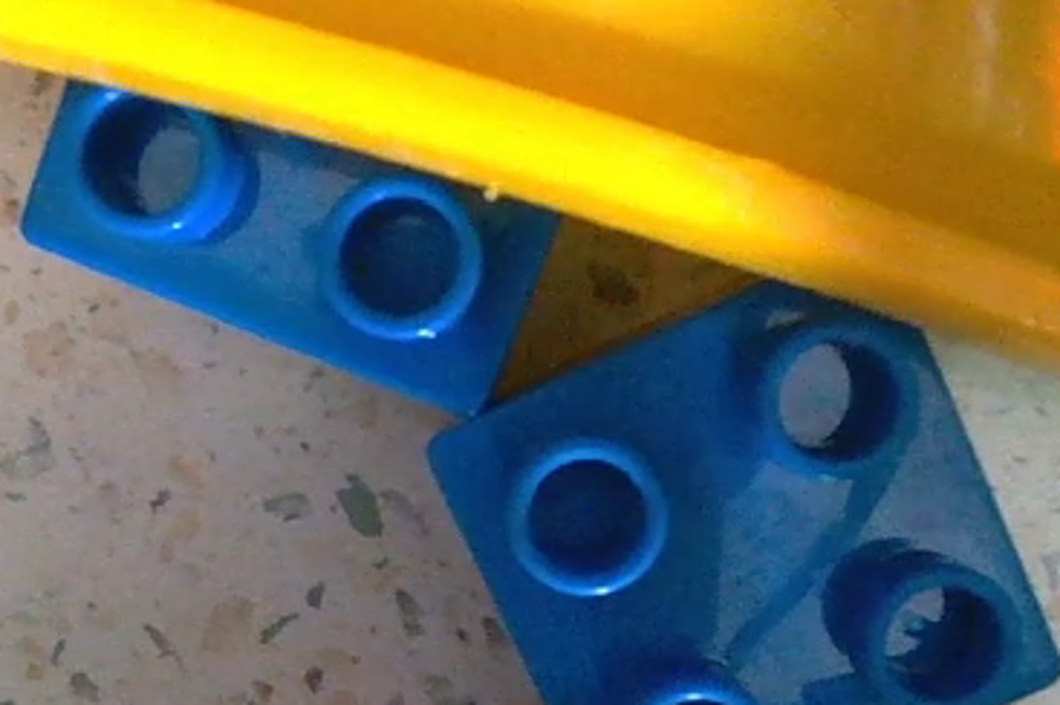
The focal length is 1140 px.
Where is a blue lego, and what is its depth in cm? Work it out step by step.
Location: (737, 538)
Endpoints: (527, 658), (970, 454)
Size in pixels = sqrt((970 - 527)^2 + (658 - 454)^2) = 488 px
Physical size ≈ 3.1 cm
Distance = focal length * physical size / size in pixels = 1140 * 3.1 / 488 = 7.2 cm
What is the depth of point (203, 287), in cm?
7.0
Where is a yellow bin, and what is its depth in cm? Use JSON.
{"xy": [899, 39], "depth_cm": 4.8}
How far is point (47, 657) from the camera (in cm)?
9.3
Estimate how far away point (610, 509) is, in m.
0.070
